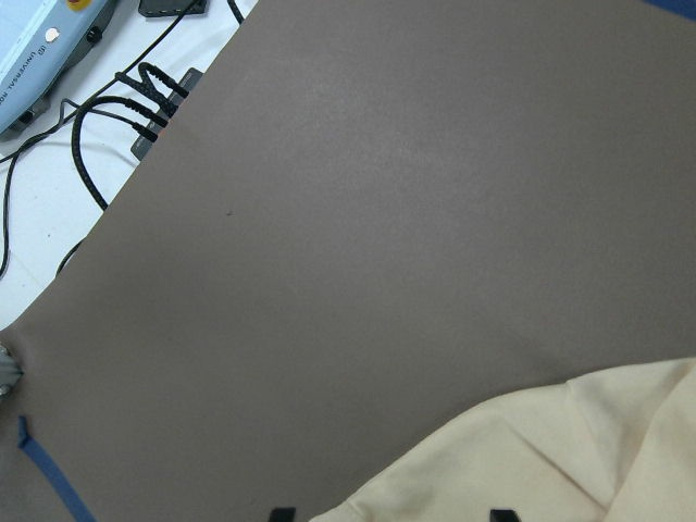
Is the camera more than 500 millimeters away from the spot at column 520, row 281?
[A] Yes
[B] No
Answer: [B] No
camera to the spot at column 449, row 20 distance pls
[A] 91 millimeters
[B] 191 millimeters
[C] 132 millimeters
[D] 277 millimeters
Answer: [D] 277 millimeters
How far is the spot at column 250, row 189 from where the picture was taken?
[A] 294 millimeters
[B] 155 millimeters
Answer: [A] 294 millimeters
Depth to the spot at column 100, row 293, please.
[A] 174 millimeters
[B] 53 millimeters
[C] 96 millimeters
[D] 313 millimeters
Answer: [D] 313 millimeters
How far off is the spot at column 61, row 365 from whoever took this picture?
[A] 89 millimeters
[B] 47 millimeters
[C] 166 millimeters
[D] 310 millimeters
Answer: [D] 310 millimeters
